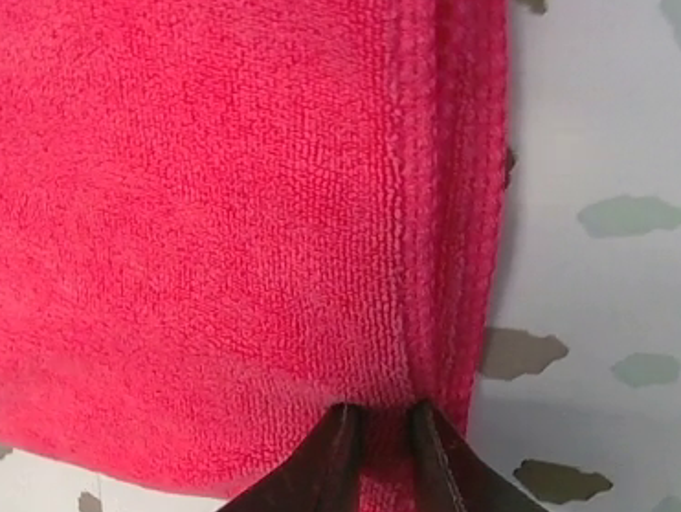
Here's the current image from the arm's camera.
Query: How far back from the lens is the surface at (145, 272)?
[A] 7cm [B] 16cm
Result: B
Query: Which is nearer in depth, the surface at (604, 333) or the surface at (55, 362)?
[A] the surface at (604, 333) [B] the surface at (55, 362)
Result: A
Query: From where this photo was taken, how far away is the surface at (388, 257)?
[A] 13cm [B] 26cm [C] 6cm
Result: A
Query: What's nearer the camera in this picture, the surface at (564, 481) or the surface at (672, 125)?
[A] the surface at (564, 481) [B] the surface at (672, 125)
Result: B
